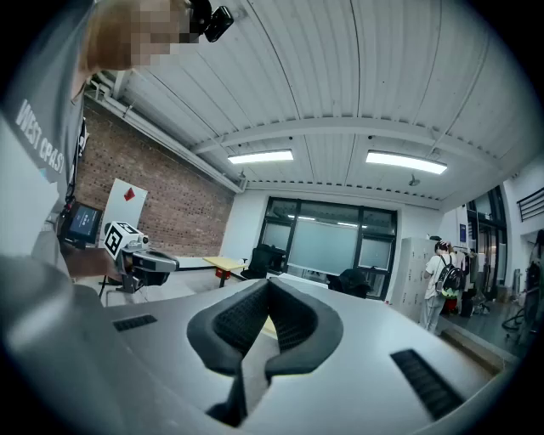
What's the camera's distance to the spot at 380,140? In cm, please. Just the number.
136.1

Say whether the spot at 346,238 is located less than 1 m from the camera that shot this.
no

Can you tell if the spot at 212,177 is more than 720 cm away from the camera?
no

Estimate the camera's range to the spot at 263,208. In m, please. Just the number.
3.933

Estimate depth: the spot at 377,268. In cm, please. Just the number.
252.0

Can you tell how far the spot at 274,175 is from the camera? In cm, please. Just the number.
338.1

